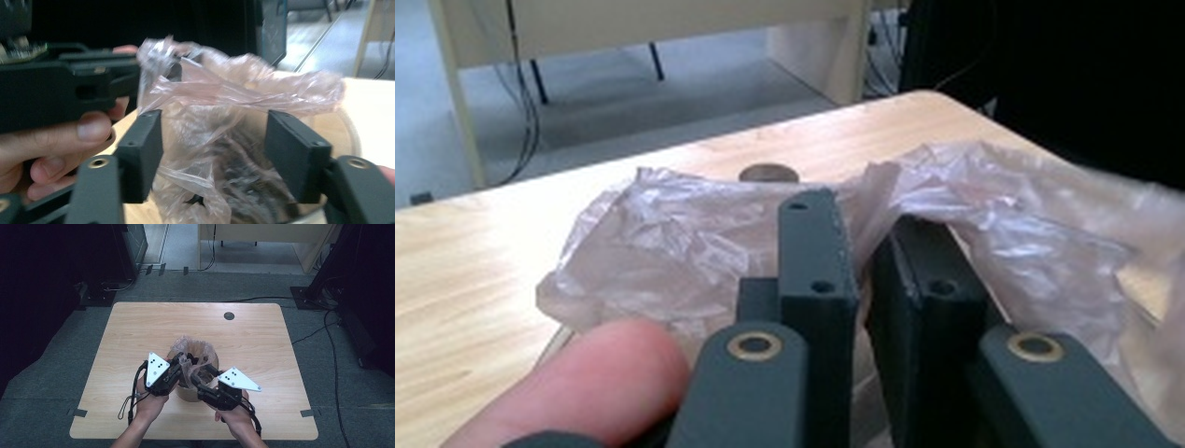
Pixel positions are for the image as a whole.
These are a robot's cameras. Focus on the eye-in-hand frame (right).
distance from camera to the spot at pixel (519,189): 506 millimeters
sensor-to-spot at pixel (513,181) distance: 1677 millimeters
depth at the spot at pixel (630,81): 2247 millimeters
